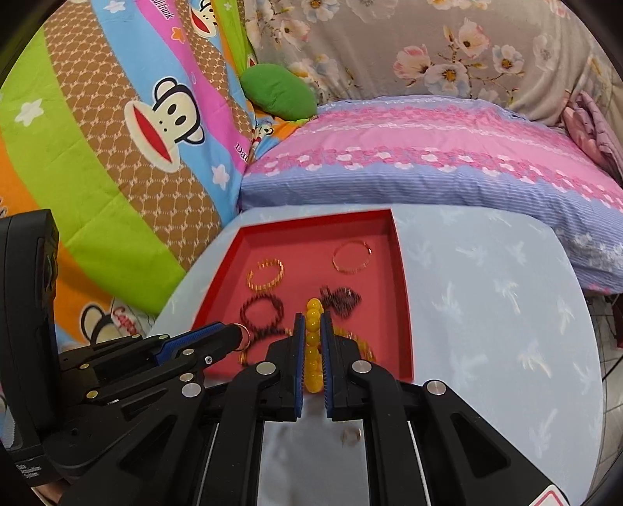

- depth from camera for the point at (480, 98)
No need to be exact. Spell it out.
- seven hundred twenty-two millimetres
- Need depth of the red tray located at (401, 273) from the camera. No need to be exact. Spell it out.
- two hundred forty-nine millimetres
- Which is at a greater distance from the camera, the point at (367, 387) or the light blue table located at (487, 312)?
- the light blue table located at (487, 312)
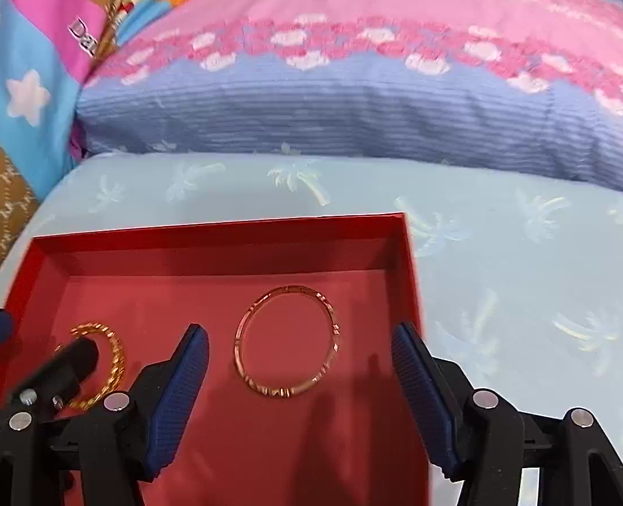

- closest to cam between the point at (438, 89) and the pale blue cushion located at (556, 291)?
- the pale blue cushion located at (556, 291)
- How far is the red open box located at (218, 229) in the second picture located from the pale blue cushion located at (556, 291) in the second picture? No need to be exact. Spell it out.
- one hundred ninety-seven millimetres
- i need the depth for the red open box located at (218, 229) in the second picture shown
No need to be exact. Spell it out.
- one hundred seventy-five millimetres
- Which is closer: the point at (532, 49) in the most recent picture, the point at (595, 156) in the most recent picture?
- the point at (595, 156) in the most recent picture
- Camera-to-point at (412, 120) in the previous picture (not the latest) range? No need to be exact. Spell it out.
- six hundred seventy millimetres
